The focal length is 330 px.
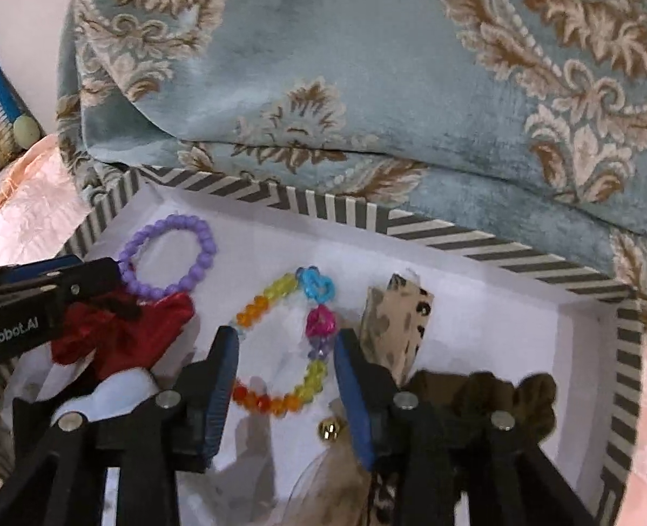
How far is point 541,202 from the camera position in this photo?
0.158 m

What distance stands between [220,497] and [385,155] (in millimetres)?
200

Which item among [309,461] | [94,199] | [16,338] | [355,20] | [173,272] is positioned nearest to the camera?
[16,338]

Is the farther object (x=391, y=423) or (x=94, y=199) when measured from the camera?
(x=94, y=199)

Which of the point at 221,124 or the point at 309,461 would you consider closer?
the point at 309,461

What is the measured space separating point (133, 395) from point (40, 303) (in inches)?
1.91

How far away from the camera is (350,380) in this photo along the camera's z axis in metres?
0.098

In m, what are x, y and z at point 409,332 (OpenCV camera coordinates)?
(0.038, 0.030, 0.139)

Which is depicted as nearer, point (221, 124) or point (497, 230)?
point (497, 230)

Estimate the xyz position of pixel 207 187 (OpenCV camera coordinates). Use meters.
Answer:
(-0.073, -0.048, 0.197)

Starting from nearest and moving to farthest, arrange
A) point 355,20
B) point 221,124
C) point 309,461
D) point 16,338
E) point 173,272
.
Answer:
point 16,338, point 309,461, point 355,20, point 173,272, point 221,124

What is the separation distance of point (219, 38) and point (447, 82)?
15.0 cm

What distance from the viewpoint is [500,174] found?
0.526 ft

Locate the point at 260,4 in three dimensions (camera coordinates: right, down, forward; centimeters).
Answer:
(-3.4, -15.9, 15.6)

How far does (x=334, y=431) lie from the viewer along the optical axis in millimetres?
129

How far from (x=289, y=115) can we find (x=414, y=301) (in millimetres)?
133

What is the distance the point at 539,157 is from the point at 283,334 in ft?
0.543

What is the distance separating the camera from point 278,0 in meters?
0.154

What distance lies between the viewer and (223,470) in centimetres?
12.5

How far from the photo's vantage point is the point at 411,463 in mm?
60

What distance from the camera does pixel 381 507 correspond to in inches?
3.75

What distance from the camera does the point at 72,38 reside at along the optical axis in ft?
0.657

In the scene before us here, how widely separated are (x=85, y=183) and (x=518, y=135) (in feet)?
1.136
